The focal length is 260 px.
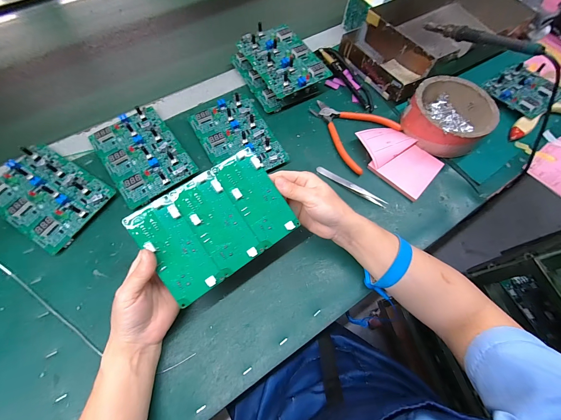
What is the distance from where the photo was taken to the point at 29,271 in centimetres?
31.9

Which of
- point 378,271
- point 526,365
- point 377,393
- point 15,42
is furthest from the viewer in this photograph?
point 15,42

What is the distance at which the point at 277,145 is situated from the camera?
15.86 inches

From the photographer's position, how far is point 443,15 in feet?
1.770

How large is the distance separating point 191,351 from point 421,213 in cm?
35.1

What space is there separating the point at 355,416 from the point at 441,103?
0.476 m

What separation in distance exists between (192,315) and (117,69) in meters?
0.469

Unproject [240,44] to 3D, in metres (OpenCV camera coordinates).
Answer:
(-0.069, -0.286, 0.451)

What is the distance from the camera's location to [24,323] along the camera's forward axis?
0.297 m

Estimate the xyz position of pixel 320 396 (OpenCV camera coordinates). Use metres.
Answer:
(0.056, 0.265, 0.365)

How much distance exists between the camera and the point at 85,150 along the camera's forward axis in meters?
0.400

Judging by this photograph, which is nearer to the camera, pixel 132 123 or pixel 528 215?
pixel 132 123

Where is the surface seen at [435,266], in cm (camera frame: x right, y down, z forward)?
(18.0, 6.6, 30.0)

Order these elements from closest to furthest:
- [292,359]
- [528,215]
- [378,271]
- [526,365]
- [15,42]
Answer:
1. [526,365]
2. [378,271]
3. [292,359]
4. [15,42]
5. [528,215]

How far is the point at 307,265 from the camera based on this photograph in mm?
340

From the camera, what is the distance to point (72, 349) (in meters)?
0.290

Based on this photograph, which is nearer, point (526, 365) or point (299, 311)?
point (526, 365)

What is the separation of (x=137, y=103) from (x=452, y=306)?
57.3cm

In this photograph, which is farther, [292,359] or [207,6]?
[207,6]

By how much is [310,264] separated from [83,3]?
70.3 centimetres

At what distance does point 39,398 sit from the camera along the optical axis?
269mm

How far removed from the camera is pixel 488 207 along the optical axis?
1.176m

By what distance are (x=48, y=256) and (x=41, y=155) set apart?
5.90 inches
